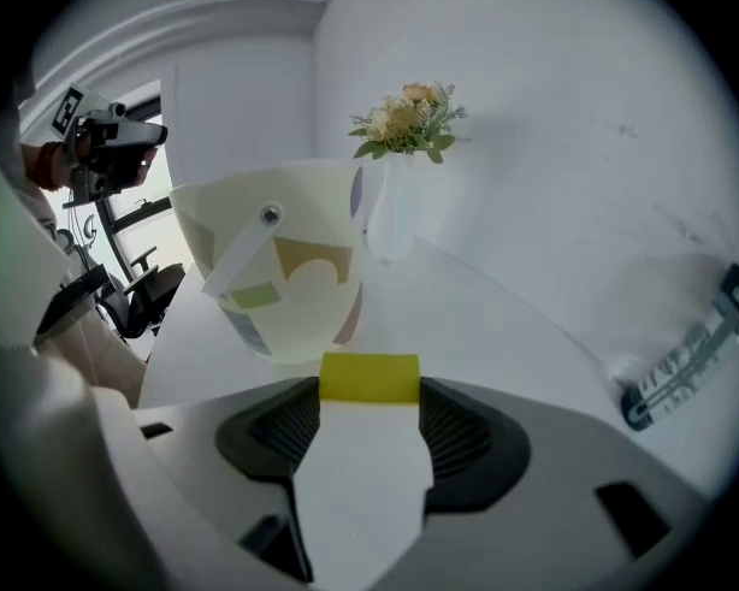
Operator: Which lies at the greater depth: the spot at (x=382, y=263) or the spot at (x=234, y=176)?
Robot: The spot at (x=382, y=263)
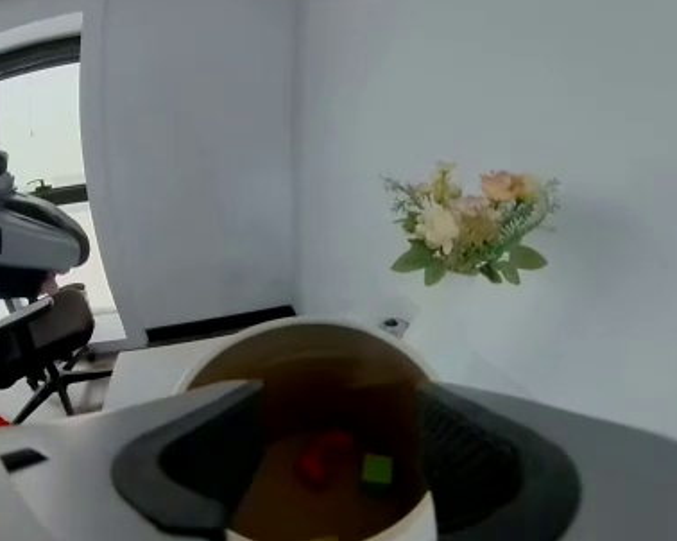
Operator: Which lies at the greater depth: the spot at (x=437, y=81) or the spot at (x=332, y=215)?
Robot: The spot at (x=332, y=215)
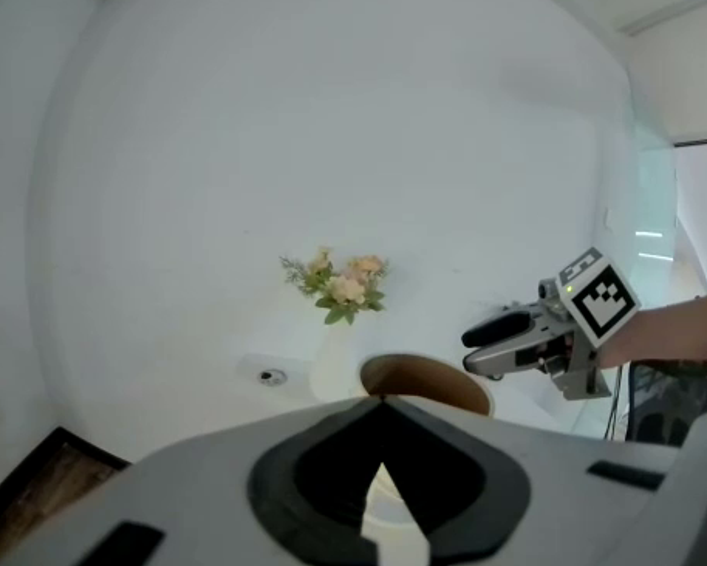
Operator: Which lies at the greater depth: the spot at (x=321, y=285) or the spot at (x=520, y=412)?
Robot: The spot at (x=520, y=412)
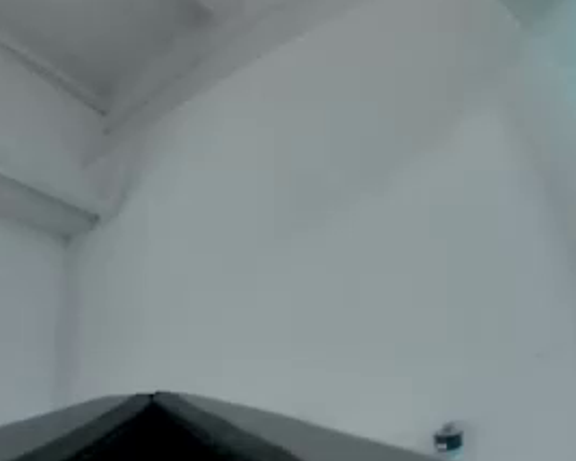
Operator: Which lies at the greater depth: the spot at (x=331, y=210) or the spot at (x=72, y=166)?
Robot: The spot at (x=72, y=166)
